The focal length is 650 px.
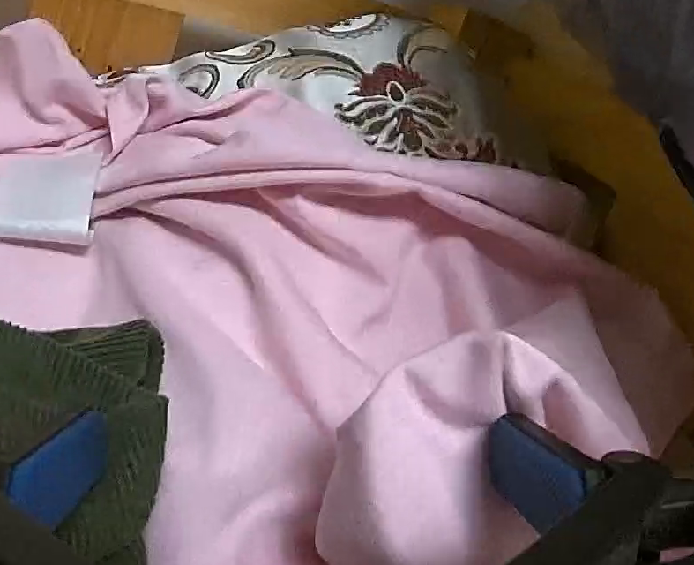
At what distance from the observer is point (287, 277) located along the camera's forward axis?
0.799 ft

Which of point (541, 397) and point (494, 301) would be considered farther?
point (494, 301)

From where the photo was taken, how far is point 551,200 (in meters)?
0.29

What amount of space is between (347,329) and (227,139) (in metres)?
0.11

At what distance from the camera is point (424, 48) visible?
37.6cm

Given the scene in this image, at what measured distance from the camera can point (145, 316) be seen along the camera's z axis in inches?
9.27

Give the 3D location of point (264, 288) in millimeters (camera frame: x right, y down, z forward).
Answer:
(-30, 2, 237)

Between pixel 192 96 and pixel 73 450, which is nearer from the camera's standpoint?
pixel 73 450

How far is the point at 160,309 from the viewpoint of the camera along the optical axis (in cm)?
23.4

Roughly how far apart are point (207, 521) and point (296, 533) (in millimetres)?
23

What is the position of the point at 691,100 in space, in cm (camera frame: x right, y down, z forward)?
(12.8, -6.5, 21.2)

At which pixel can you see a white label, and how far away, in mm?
(40,203), 265 mm

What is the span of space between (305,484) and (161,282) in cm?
10.8

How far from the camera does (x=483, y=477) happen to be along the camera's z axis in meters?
0.13

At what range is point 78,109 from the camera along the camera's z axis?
306 millimetres

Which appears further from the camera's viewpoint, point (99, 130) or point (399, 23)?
point (399, 23)

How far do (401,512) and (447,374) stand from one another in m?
0.03

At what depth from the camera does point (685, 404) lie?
260 mm
